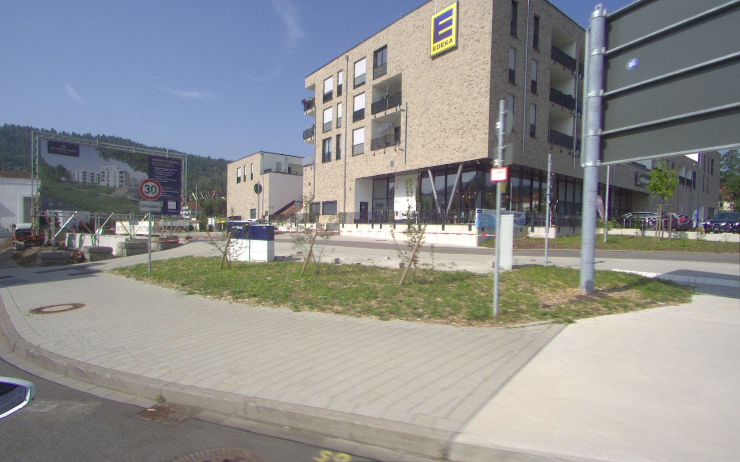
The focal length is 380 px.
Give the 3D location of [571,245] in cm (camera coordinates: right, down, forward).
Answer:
(1081, 36, 2034)

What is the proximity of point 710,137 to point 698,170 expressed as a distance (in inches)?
2615

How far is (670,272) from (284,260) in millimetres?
11948

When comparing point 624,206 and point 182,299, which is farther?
point 624,206

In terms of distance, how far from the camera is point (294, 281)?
8.74 metres

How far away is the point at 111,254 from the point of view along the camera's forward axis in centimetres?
1843

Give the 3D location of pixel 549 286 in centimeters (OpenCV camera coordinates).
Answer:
(387, 100, 818)

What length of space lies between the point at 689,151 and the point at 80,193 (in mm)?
22384

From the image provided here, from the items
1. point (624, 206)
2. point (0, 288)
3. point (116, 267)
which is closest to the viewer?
point (0, 288)

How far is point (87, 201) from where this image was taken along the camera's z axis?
1816cm

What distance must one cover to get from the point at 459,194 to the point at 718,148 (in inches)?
898

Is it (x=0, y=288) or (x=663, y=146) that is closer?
(x=663, y=146)

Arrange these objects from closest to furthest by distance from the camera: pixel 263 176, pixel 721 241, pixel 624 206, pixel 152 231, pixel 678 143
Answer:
pixel 678 143 < pixel 721 241 < pixel 152 231 < pixel 624 206 < pixel 263 176

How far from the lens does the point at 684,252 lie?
1865cm

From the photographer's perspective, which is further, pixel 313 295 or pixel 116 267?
pixel 116 267

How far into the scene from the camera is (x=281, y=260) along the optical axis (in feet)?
42.1

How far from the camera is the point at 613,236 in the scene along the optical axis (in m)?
23.5

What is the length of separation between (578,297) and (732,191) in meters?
103

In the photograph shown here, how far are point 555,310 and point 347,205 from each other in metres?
31.7

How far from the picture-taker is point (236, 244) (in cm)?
1297

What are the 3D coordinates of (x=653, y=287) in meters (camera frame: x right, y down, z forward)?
(6.46, 1.08, 8.63)

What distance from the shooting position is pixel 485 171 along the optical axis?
27.4 m

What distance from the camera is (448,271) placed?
33.4 ft
